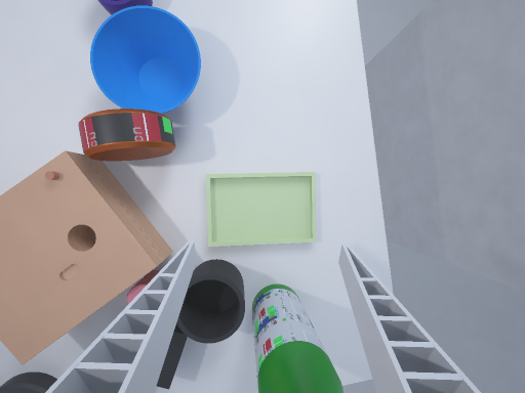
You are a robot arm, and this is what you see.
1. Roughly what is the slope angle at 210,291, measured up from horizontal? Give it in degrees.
0 deg
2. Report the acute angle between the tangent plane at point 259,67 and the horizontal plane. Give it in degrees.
0 deg
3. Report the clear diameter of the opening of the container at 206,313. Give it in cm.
6.2 centimetres
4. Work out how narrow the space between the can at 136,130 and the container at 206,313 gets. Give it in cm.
13.3 centimetres
